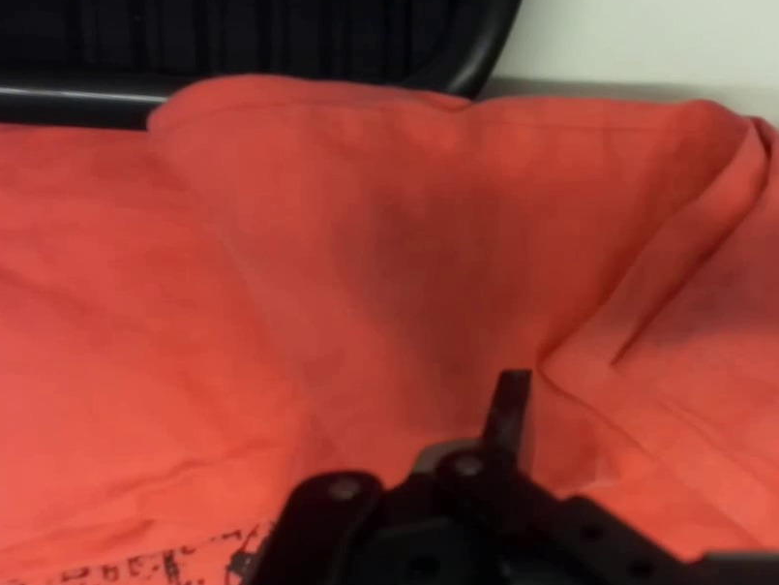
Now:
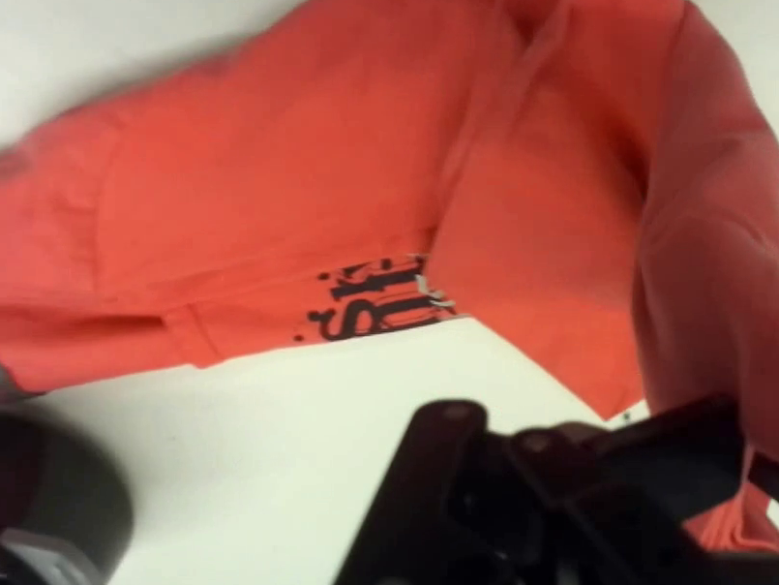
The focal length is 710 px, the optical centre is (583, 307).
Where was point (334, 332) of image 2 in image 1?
out of view
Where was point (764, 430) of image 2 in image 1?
on the gripper
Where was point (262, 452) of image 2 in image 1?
out of view
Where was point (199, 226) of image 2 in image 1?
out of view
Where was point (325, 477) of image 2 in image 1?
out of view
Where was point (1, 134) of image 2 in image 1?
out of view
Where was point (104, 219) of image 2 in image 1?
out of view
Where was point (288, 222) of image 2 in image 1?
out of view
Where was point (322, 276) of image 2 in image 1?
out of view
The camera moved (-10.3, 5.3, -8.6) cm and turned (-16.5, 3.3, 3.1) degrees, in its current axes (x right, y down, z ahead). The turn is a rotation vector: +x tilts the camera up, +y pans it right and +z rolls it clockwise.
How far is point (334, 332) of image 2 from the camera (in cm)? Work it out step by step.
Match in image 1: out of view, so can't triangulate
Depth by eye ≈ 31.9 cm
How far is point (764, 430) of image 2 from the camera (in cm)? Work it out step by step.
Match in image 1: it moves with the camera, so can't triangulate
Depth by eye ≈ 12.9 cm
